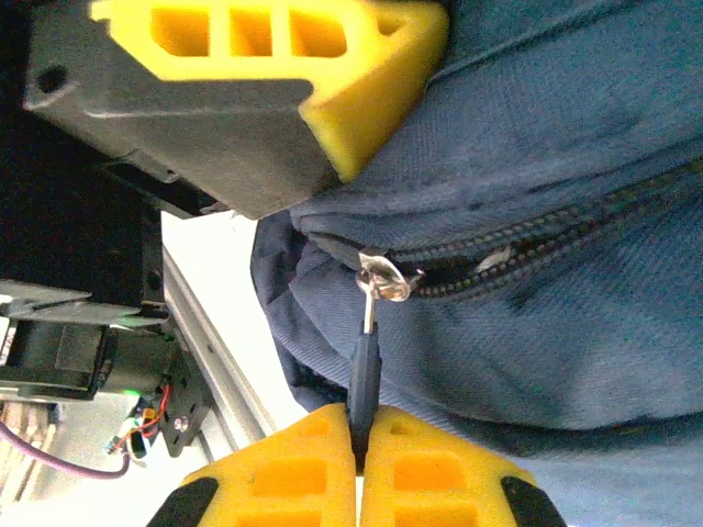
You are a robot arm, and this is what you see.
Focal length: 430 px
Depth reading at pixel (297,45)? In metres, please.
Answer: 0.082 meters
Which is at less depth: pixel (7,359) or pixel (76,422)?
Answer: Pixel (7,359)
Measure the straight-line distance from pixel (138,480) to pixel (297,45). In metres, please.
Answer: 0.487 meters
What's the camera depth reading for pixel (381,443)? In metres, please.
Answer: 0.074 meters
Would pixel (138,480) be farther from the viewpoint than pixel (430,187)? Yes or no?
Answer: Yes
How far is pixel (220,275) from me, looking through this camera? In metres, please.
Answer: 0.437 meters
